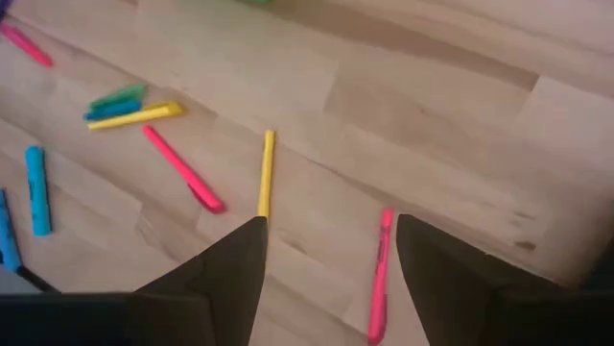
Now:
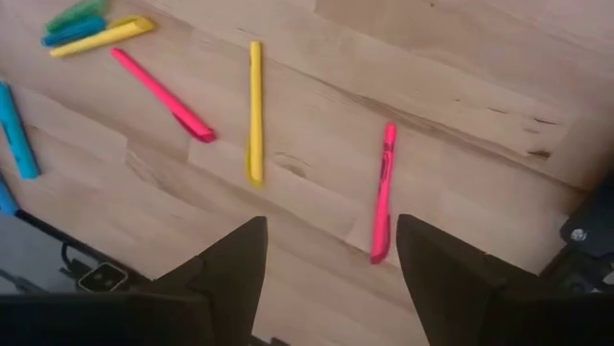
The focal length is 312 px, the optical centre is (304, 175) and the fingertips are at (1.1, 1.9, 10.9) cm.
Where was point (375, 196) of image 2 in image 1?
[372, 277]
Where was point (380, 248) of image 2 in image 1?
[376, 331]
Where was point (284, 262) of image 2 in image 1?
[277, 337]
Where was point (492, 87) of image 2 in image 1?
[479, 183]
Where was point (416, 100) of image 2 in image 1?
[411, 189]
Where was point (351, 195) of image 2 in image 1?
[349, 275]
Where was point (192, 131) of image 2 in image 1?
[203, 201]
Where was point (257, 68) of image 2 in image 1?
[269, 152]
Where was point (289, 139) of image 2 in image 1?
[292, 217]
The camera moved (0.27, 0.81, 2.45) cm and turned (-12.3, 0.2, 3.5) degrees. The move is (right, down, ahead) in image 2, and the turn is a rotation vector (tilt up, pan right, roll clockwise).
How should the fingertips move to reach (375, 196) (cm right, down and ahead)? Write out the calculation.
In image 1: (372, 277)
Lens distortion: small
With the camera's turn undone = (372, 277) rotated by (12.3, -0.2, -3.5) degrees = (372, 203)
Parallax in y = 203 - 196 = 7 px, too small to triangulate
Estimated depth ~ 29.1 cm
Right of the camera = (x - centre x) * depth / focal length = (375 - 304) * 29.1 / 312 = 6.6 cm
Down from the camera = (y - centre y) * depth / focal length = (196 - 175) * 29.1 / 312 = 2.0 cm
Offset = (right, down, depth) - fingertips = (6.6, 2.0, 29.1) - (1.1, 1.9, 10.9) = (5.5, 0.1, 18.2) cm
Is that point where the fingertips would close? no
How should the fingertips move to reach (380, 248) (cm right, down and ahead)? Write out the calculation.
In image 1: (376, 331)
Lens distortion: small
With the camera's turn undone = (376, 331) rotated by (12.3, -0.2, -3.5) degrees = (376, 250)
Parallax in x = 376 - 380 = -4 px, too small to triangulate
Estimated depth ~ 30.1 cm
Right of the camera = (x - centre x) * depth / focal length = (380 - 304) * 30.1 / 312 = 7.3 cm
Down from the camera = (y - centre y) * depth / focal length = (248 - 175) * 30.1 / 312 = 7.0 cm
Offset = (right, down, depth) - fingertips = (7.3, 7.0, 30.1) - (1.1, 1.9, 10.9) = (6.2, 5.1, 19.2) cm
Is that point where the fingertips would close? no
